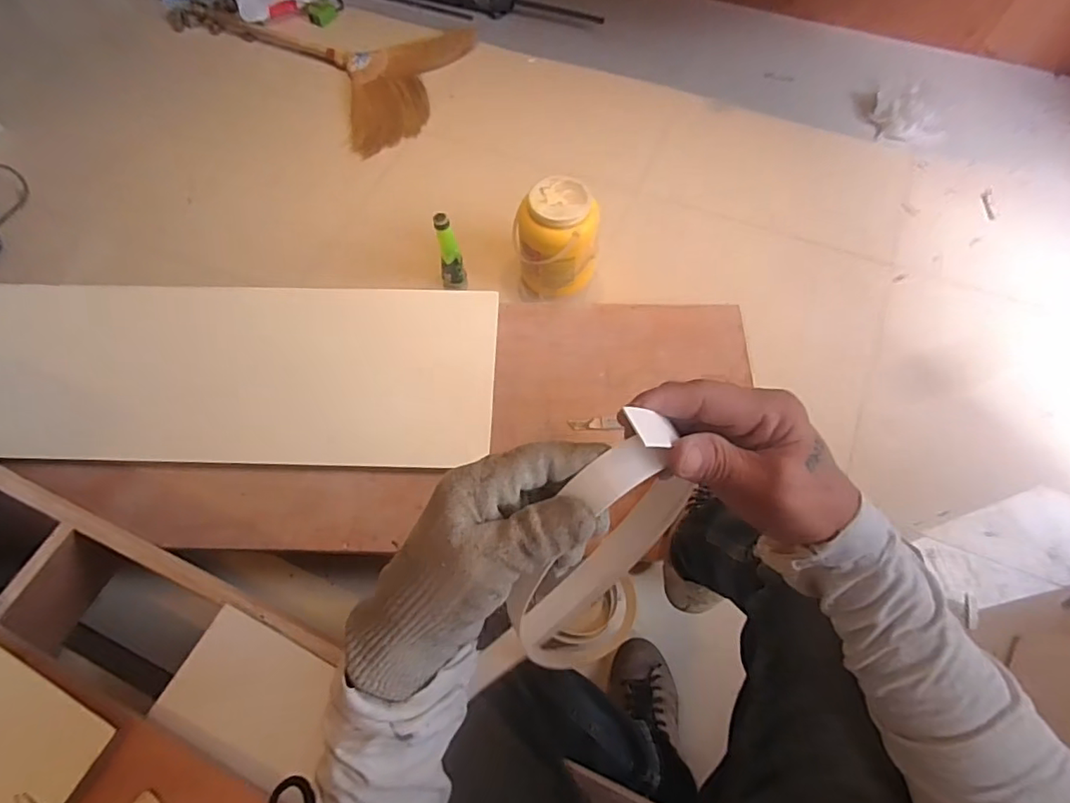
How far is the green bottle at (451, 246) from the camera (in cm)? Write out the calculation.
Edges: (443, 212), (456, 289)
True span ≈ 16.6 cm
Apparent span = √((456 − 443)² + (289 − 212)²) = 78 px
Focal length ≈ 560 px
Depth = focal length × true span ÷ apparent span = 560 × 16.6 ÷ 78 = 119.2 cm
